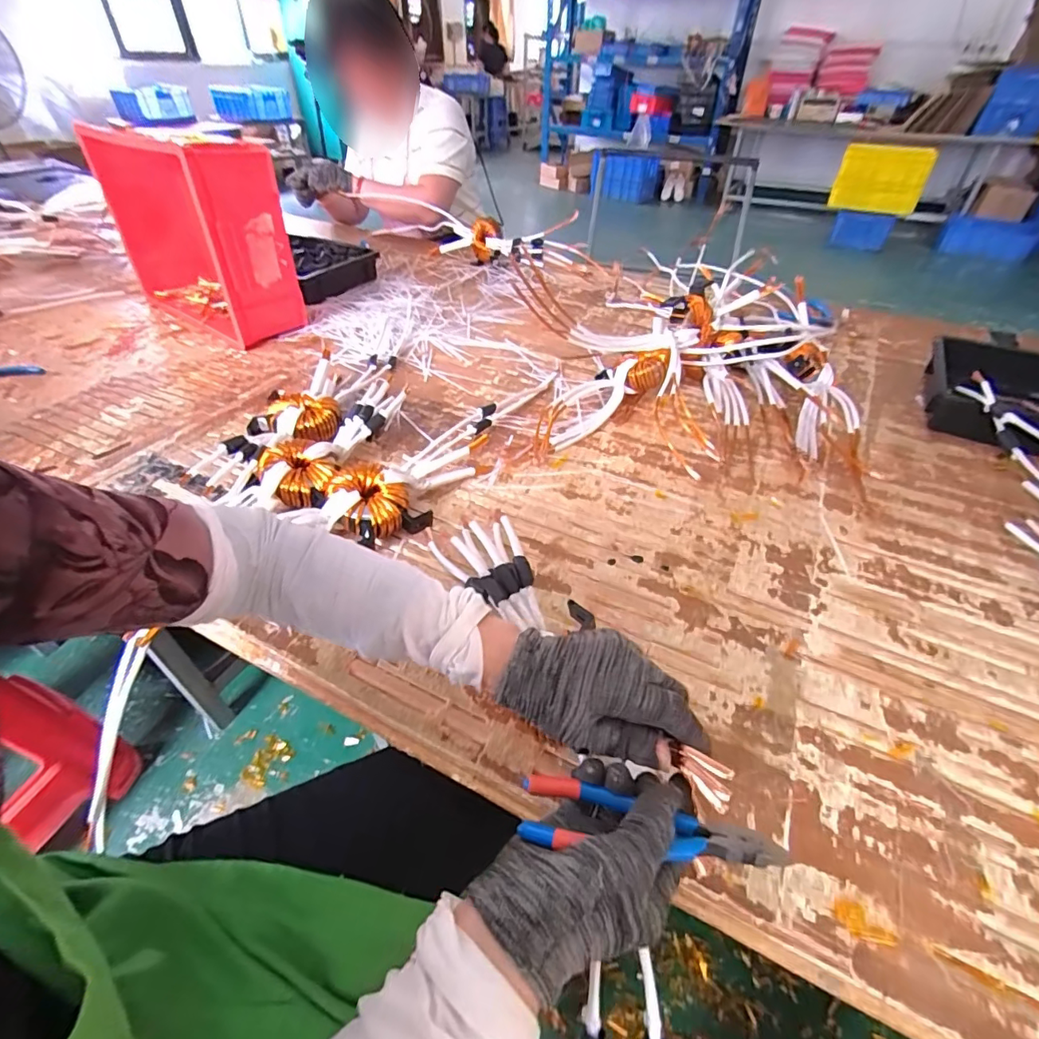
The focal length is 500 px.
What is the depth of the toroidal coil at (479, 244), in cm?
126.7
